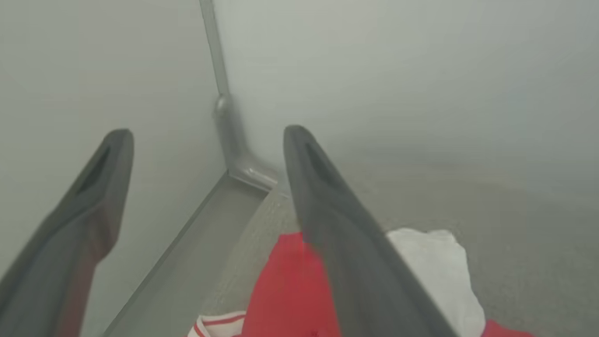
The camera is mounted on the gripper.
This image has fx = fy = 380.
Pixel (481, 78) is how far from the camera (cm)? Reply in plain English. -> 49.5 cm from the camera.
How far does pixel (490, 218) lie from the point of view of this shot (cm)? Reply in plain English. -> That's 38.2 cm.
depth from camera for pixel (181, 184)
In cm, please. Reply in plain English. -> Depth: 65.9 cm.
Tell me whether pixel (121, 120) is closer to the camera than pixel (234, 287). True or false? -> false
